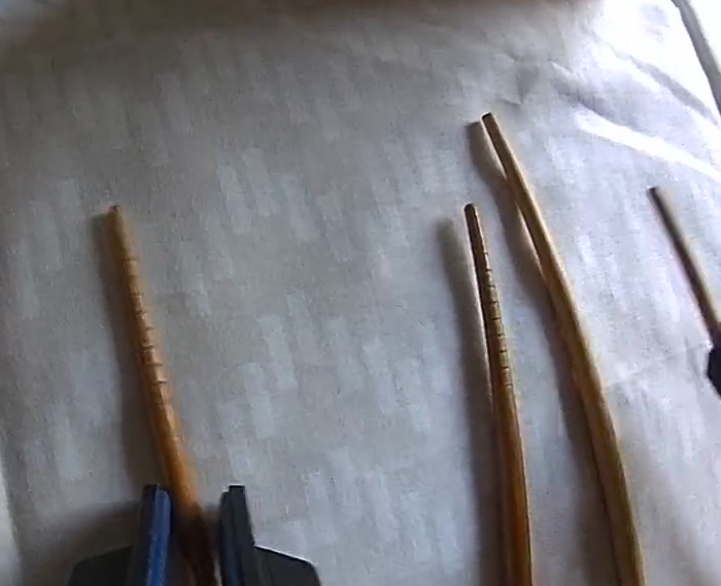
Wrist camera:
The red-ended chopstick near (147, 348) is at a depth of 4.9in.
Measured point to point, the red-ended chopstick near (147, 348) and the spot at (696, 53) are 8.8in apart.
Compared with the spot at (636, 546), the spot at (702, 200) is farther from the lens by 1.5in.
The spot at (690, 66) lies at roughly 8.1in from the camera.
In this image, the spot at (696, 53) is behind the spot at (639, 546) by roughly 2.2in.
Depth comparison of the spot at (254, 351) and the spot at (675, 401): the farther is the spot at (675, 401).
